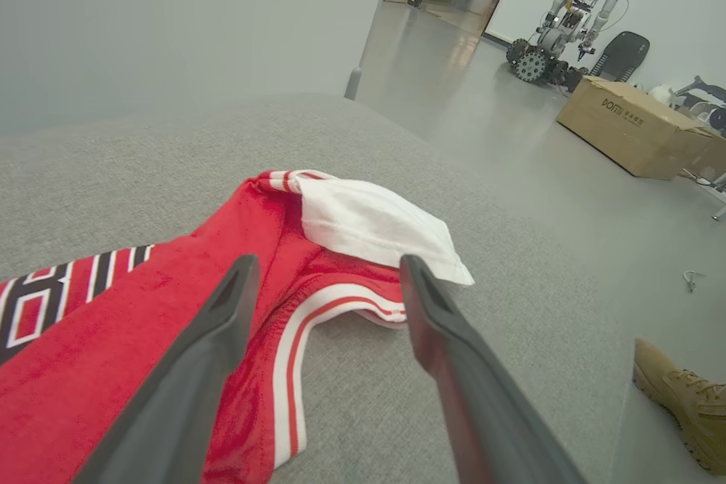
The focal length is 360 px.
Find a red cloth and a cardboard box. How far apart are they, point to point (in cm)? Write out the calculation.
Red cloth: at (94, 323), depth ≈ 14.2 cm
Cardboard box: at (639, 126), depth ≈ 169.2 cm
Gap in the image plane ≈ 176.8 cm
Depth gap = 169.2 − 14.2 = 155.0 cm
Straight-line distance = √(gap in the image plane² + depth gap²) = √(176.8² + 155.0²) = 235.1 cm
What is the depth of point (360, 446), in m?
0.17
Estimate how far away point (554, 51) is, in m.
2.70
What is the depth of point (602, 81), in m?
1.90
